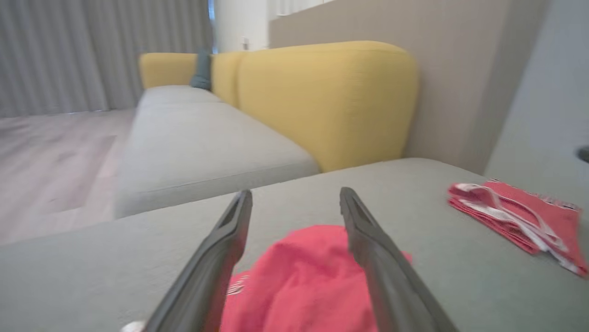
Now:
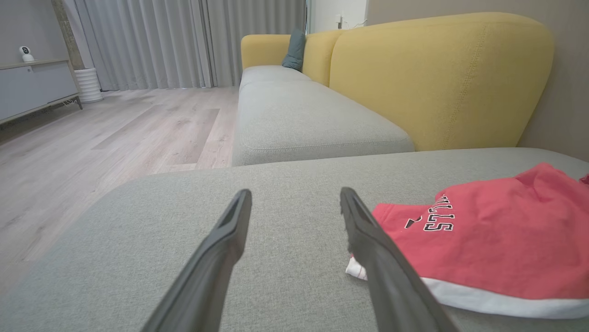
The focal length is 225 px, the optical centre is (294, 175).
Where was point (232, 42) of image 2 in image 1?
[130, 59]
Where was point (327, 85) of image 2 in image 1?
[237, 106]
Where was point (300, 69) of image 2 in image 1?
[209, 89]
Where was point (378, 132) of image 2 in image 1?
[282, 156]
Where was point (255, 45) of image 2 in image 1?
[156, 64]
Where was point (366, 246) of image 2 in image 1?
on the gripper
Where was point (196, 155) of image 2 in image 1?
[82, 197]
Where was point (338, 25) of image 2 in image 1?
[244, 46]
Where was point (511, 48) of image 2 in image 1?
[383, 73]
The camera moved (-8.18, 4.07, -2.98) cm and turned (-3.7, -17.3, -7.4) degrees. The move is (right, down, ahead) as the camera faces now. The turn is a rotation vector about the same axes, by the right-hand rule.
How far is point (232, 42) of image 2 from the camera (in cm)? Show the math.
In image 1: (130, 59)
Lens distortion: small
With the camera's turn undone = (130, 59) rotated by (3.7, 17.3, 7.4) degrees = (228, 44)
Parallax in x = 228 − 232 = -4 px, too small to triangulate
Estimated depth ≈ 321.4 cm
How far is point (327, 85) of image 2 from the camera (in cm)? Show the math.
In image 1: (237, 106)
Lens distortion: small
With the camera's turn undone = (237, 106) rotated by (3.7, 17.3, 7.4) degrees = (316, 89)
Parallax in x = 316 − 327 = -11 px
Pixels from centre = 316 − 294 = 22 px
Depth = (focal length × move right − pixels from centre × move ahead) ÷ parallax = (225 × (-8.18) − 22 × (-2.98)) ÷ (-11) = (-1840.5 − (-65.56)) ÷ (-11) = -1774.94 ÷ (-11) = 161.4 cm
